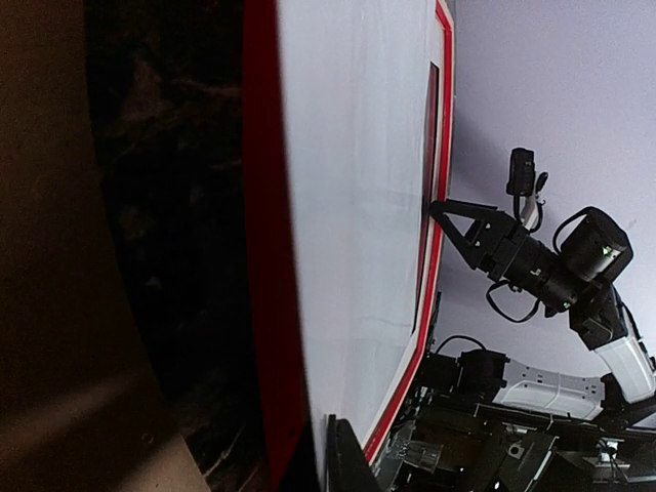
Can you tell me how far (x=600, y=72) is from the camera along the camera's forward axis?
0.452 m

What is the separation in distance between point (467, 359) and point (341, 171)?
1.658 ft

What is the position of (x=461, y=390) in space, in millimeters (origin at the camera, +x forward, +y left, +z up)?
(508, -232, -231)

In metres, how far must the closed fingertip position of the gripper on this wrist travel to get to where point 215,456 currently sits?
0.049

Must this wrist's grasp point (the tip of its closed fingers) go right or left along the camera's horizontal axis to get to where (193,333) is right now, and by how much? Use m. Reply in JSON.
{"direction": "left", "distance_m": 0.038}

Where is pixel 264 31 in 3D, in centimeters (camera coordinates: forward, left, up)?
(8.5, 1.5, 6.1)

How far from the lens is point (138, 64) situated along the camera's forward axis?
62mm

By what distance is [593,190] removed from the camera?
0.527m

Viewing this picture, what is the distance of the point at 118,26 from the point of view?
0.180 ft

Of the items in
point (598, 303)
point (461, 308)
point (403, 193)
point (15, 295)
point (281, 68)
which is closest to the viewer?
point (15, 295)

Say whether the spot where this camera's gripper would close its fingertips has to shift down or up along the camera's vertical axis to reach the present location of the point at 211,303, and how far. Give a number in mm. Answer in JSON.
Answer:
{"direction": "up", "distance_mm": 37}

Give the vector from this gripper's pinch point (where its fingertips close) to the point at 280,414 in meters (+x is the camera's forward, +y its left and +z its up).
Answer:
(0.035, 0.018, -0.012)

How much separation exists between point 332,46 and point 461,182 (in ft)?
1.980

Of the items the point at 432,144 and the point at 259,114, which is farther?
the point at 432,144

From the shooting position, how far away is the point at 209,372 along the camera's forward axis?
103 millimetres

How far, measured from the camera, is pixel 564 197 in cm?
56.1

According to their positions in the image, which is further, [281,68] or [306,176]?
[306,176]

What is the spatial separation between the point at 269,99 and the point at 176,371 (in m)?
0.081

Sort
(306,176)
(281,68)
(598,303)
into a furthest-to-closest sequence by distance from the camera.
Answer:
(598,303)
(306,176)
(281,68)

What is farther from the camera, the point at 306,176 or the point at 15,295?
the point at 306,176

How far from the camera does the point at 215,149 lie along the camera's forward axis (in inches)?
3.55

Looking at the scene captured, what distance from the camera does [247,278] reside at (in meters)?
0.113

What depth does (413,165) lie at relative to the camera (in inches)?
10.38

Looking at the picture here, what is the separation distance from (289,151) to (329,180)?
33mm

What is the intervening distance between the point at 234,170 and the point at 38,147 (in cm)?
5.9

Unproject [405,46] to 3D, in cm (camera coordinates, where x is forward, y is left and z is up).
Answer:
(20.0, -5.7, 13.2)

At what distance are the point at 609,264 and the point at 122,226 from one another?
0.413 m
